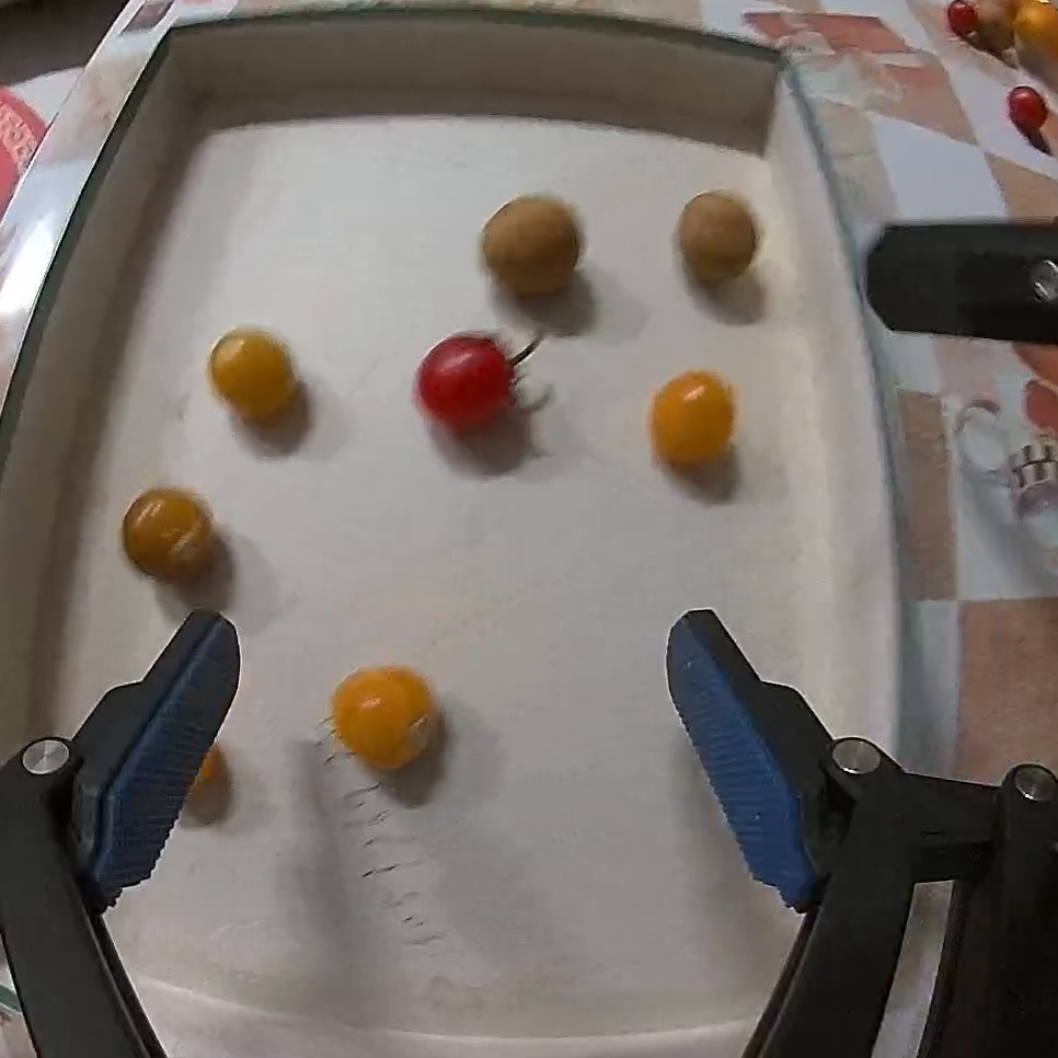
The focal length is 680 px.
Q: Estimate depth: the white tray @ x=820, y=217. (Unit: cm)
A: About 16.4 centimeters
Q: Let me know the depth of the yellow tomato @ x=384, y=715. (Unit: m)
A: About 0.125 meters
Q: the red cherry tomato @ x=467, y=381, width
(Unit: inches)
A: About 0.9 inches
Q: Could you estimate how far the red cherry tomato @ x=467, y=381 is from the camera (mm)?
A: About 150 millimeters
